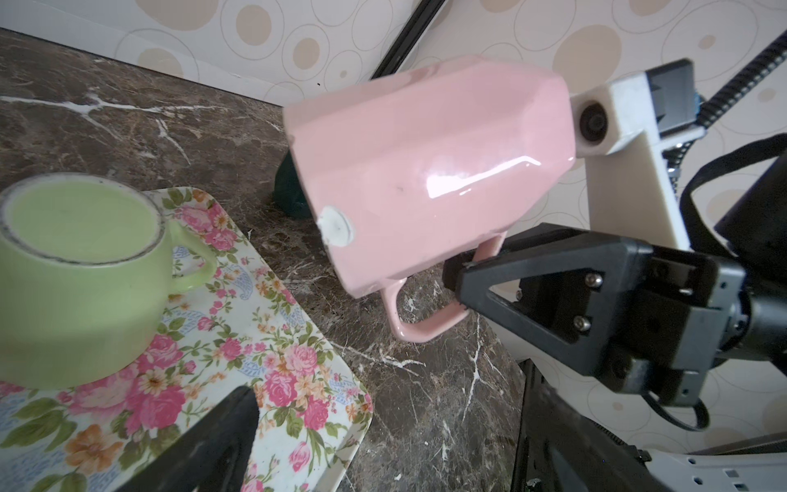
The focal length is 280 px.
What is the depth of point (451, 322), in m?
0.15
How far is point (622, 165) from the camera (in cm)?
14.6
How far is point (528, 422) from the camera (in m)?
0.09
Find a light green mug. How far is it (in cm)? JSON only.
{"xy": [88, 240], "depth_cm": 12.9}
